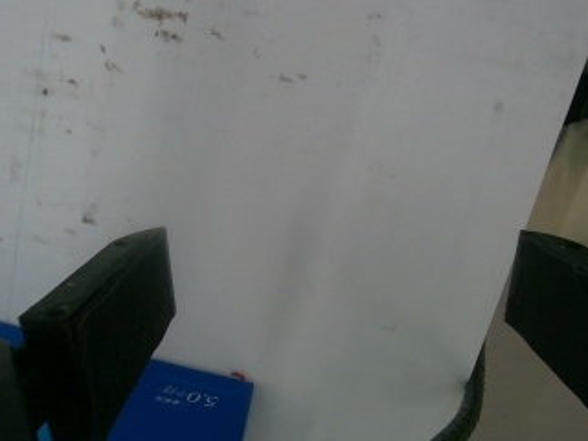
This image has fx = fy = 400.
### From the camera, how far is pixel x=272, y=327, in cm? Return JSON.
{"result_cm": 25.0}

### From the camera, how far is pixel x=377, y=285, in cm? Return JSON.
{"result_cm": 24.4}

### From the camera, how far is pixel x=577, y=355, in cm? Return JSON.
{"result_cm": 7.2}

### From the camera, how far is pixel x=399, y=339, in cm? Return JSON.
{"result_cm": 25.1}

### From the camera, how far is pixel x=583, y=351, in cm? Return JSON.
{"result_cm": 7.0}

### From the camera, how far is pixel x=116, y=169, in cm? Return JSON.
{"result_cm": 23.4}

